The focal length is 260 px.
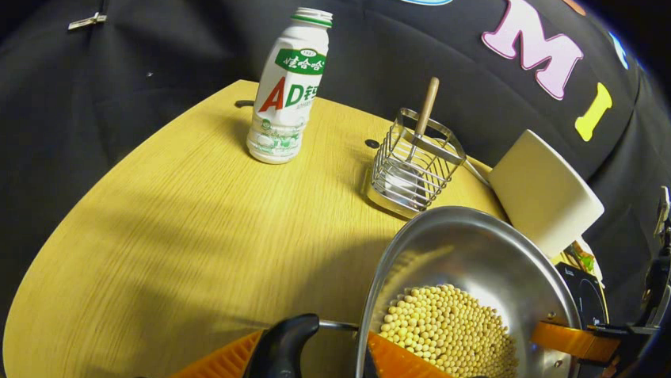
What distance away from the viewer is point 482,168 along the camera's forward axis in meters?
0.55

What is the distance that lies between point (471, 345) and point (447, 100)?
62.4cm

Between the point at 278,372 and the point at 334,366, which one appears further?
the point at 334,366

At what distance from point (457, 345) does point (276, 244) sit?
0.619 feet

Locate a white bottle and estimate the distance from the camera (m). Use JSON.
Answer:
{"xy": [287, 112], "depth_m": 0.241}

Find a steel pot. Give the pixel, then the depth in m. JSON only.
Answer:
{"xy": [477, 262], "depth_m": 0.219}

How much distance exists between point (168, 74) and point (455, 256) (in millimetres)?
685

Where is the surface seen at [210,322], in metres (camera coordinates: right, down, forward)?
(-0.081, 0.097, 0.131)

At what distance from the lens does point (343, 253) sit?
21.9cm

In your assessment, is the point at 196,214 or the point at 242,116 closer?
the point at 196,214

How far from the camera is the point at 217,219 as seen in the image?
0.20 meters

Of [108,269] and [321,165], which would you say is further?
[321,165]

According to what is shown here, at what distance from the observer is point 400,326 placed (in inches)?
6.48

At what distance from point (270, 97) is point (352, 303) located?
0.22m

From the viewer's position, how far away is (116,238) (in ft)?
0.47

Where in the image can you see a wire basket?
(413, 171)

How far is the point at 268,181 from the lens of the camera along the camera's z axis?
0.853 ft

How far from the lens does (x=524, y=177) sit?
0.38 metres

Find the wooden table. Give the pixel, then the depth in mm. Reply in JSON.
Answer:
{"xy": [184, 231], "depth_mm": 178}

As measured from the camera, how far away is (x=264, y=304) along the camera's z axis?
0.16m

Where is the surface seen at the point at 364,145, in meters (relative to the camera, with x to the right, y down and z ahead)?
(0.046, -0.080, 0.404)
